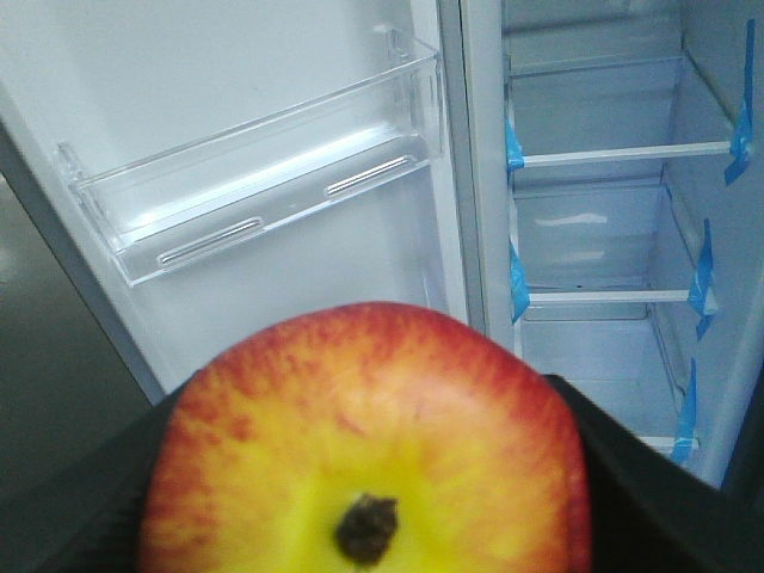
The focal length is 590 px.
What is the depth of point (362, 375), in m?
0.084
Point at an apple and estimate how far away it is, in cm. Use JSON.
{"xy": [364, 418], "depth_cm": 8.0}
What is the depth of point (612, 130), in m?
1.062
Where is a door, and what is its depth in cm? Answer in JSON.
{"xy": [240, 72], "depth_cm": 44.2}
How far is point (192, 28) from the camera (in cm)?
41.3
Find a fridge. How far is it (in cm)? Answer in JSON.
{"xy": [597, 239], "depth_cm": 121.4}
